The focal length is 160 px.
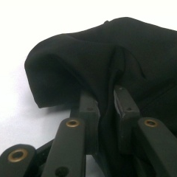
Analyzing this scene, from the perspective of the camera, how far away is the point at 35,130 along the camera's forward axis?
0.118m

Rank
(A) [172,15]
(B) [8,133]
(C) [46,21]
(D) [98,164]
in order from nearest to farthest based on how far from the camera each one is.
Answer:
(D) [98,164] → (B) [8,133] → (C) [46,21] → (A) [172,15]

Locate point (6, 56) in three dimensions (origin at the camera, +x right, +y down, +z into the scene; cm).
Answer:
(-7.8, -3.0, 15.1)

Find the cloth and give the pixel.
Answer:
(159, 59)

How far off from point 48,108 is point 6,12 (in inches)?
5.67

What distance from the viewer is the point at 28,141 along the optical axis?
0.113 meters

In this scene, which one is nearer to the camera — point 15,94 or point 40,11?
point 15,94

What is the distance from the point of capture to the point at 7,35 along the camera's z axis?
16.5cm

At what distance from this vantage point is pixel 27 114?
0.404 feet

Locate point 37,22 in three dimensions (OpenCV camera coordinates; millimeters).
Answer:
(-59, -76, 183)

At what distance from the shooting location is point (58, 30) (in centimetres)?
18.0

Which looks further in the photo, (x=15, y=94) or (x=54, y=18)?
(x=54, y=18)

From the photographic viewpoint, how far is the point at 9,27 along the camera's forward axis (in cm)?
17.3

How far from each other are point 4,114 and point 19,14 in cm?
12.7

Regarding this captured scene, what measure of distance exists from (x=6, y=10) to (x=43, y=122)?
14.9cm

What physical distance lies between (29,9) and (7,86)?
114mm

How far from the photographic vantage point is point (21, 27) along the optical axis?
17.5 cm

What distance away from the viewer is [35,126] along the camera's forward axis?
0.119 meters
